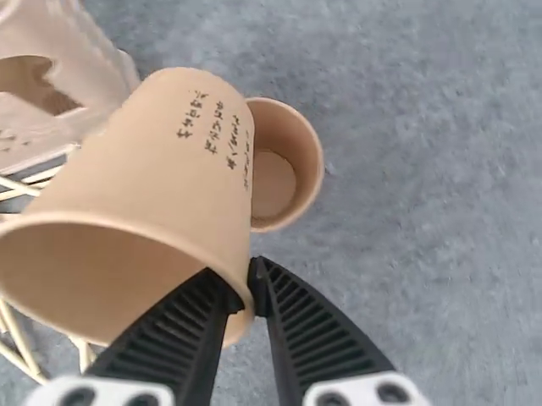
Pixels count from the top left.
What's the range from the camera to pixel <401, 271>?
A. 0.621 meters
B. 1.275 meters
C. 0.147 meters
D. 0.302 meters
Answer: D
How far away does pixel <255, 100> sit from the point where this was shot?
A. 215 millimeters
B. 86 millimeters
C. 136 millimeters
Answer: A
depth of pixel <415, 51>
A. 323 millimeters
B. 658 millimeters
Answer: A
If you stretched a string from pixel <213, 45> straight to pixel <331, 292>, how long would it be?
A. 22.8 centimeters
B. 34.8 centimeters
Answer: A
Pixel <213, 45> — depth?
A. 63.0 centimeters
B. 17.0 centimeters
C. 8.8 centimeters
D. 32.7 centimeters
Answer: D
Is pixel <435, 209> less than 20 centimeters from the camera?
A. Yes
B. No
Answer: B
